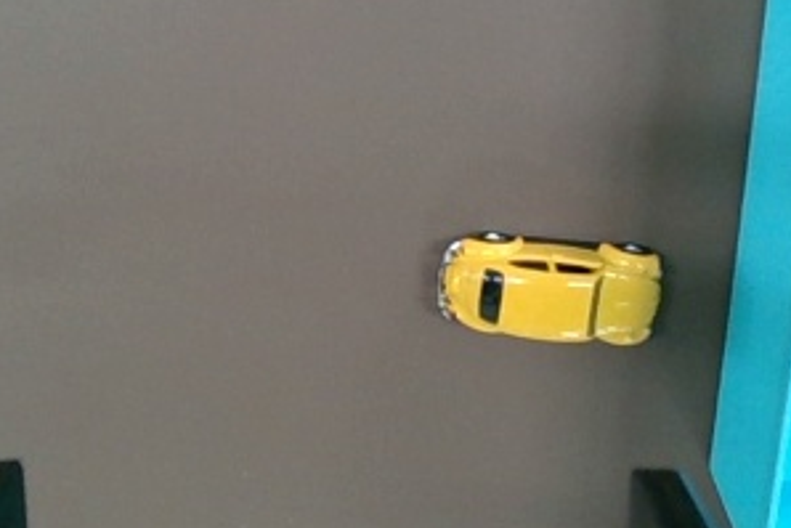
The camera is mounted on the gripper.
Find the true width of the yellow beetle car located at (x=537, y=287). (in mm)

47 mm, roughly.

